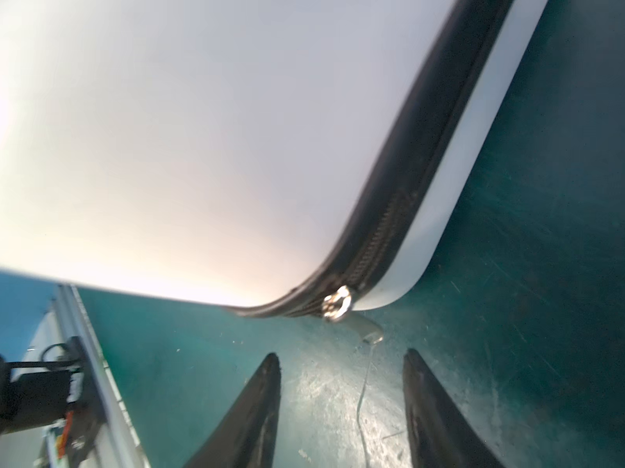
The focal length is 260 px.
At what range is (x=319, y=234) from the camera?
0.277ft

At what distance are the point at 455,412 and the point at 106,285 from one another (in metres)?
0.091

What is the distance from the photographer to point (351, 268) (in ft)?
0.311

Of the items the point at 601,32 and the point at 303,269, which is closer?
the point at 303,269

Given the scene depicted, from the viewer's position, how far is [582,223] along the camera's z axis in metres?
0.137

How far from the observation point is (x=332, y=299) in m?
0.097

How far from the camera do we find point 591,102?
0.482 ft

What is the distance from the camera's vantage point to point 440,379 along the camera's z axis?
6.35 inches

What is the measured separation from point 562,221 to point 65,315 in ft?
2.510

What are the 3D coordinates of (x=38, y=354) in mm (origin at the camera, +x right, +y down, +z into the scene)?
(-539, 222, 579)

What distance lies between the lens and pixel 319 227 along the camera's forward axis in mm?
83

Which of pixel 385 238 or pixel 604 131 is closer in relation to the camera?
pixel 385 238

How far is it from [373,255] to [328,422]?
0.158m

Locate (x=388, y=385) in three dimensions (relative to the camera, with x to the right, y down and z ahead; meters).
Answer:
(0.052, 0.096, 0.179)

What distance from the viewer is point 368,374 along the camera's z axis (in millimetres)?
189

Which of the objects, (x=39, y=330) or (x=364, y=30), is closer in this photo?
(x=364, y=30)

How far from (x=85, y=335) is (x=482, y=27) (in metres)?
0.631
